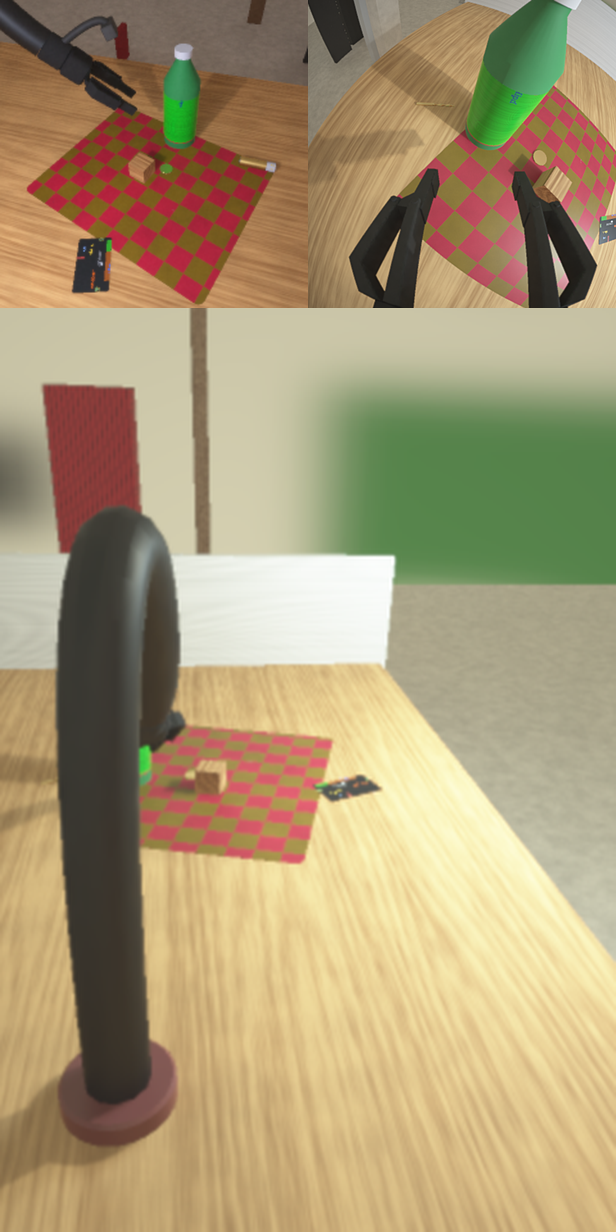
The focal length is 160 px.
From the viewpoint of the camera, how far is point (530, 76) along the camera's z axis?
9.5 cm

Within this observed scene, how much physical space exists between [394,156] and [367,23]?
54.04 inches

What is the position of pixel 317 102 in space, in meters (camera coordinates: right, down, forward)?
(-1.332, -0.456, 1.038)

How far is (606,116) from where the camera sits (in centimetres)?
29.3

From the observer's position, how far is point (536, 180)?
220mm

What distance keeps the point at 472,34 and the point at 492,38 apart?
310mm

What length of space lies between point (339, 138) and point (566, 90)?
17.83 inches

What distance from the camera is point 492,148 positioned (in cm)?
22.3

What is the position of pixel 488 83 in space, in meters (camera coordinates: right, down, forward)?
(0.021, -0.058, 0.123)

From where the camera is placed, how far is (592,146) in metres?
0.25

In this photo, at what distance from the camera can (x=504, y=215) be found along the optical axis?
0.20 meters

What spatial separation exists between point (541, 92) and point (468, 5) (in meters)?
0.55

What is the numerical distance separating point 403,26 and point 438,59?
6.268ft

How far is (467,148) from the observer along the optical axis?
0.23 m

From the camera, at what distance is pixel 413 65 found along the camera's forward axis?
0.27 metres

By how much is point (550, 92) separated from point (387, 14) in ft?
4.39

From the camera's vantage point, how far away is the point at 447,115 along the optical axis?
24.0 centimetres

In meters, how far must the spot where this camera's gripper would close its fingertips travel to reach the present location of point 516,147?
0.13

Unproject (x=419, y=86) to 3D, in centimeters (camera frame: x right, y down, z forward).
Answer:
(-7.3, -11.3, 25.5)
